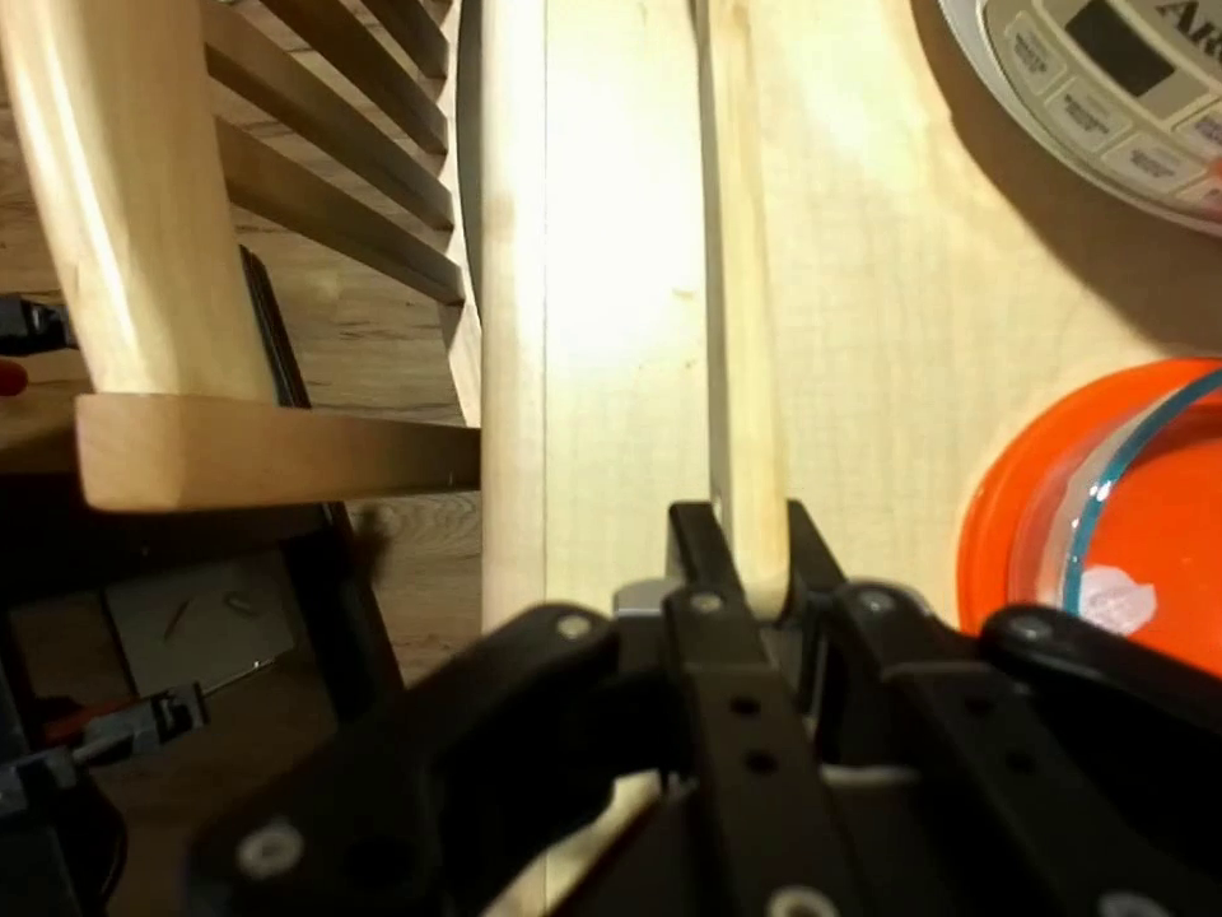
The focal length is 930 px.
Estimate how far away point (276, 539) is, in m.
1.045
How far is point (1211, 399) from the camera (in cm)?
29.1
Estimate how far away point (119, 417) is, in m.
0.253
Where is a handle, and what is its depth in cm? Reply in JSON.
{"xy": [752, 319], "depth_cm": 16.6}
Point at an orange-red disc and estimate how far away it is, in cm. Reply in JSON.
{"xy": [1080, 412], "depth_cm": 33.7}
